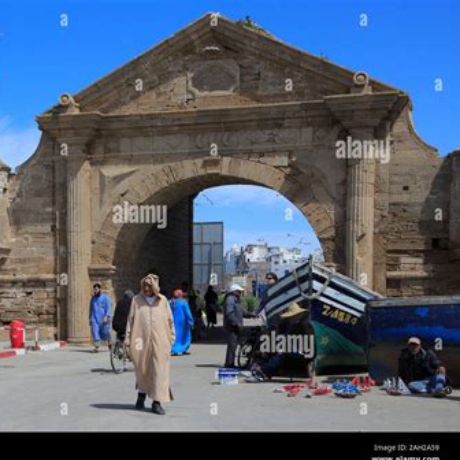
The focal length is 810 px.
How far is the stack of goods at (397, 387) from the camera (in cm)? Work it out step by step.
Opposite edges: (382, 386), (407, 387)
Actual size ≈ 30.9 cm
Size in pixels = sqrt((407 - 382)^2 + (387 - 386)^2) = 25 px
Distance = focal length * actual size / size in pixels = 810 * 30.9 / 25 = 1001.2 cm
